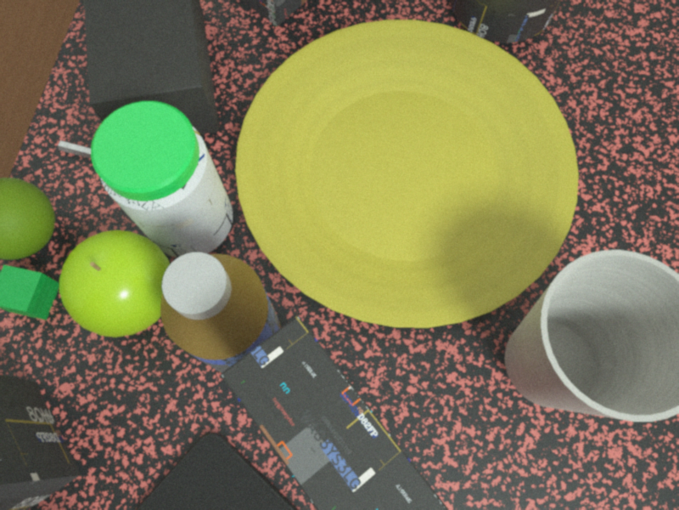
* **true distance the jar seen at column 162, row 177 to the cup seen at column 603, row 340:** 29.4 centimetres.
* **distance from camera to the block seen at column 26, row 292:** 37.7 centimetres.
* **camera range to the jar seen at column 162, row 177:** 30.9 centimetres.
